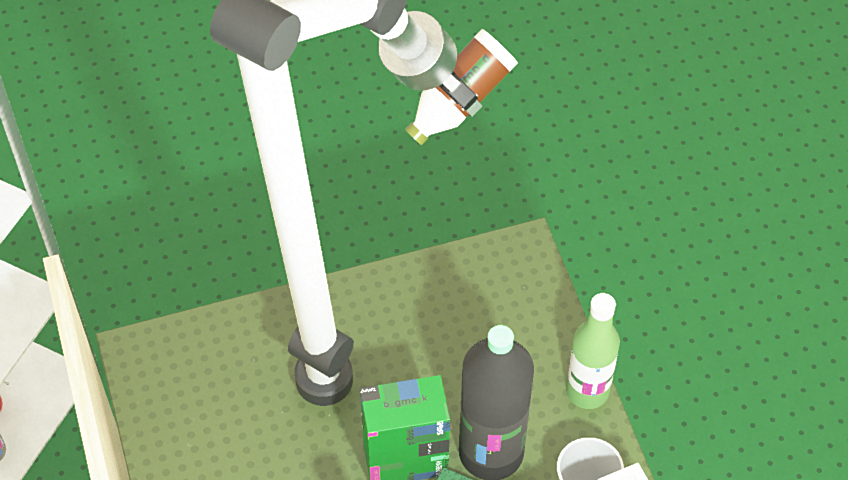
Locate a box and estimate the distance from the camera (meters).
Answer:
[405, 429], 2.079 meters

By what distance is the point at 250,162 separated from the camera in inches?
131.74

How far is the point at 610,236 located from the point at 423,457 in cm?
119.0

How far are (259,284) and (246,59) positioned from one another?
1.607 metres

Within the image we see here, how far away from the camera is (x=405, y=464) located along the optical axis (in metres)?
2.164

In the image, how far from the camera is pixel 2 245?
3238mm

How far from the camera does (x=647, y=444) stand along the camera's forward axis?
3010 mm

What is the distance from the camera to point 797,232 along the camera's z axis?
3258mm

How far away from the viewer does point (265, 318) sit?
2347 millimetres

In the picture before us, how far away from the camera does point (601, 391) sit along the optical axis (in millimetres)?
2234

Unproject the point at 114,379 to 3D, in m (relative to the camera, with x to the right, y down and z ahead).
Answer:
(-0.426, 0.192, 2.294)

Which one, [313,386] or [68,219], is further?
[68,219]

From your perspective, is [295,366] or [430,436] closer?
[430,436]

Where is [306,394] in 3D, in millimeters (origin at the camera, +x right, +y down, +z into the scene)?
(-159, 209, 2255)

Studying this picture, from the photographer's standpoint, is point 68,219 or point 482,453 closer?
point 482,453

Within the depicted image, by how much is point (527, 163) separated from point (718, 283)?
0.454 metres

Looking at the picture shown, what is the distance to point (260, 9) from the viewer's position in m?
1.578

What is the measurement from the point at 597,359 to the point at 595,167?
1230mm
